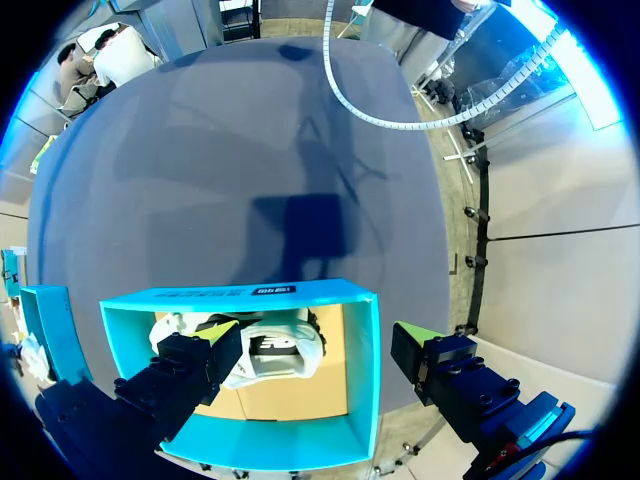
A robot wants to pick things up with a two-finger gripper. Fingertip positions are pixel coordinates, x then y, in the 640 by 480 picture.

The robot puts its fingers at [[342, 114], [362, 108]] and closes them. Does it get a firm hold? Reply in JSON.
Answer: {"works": true}

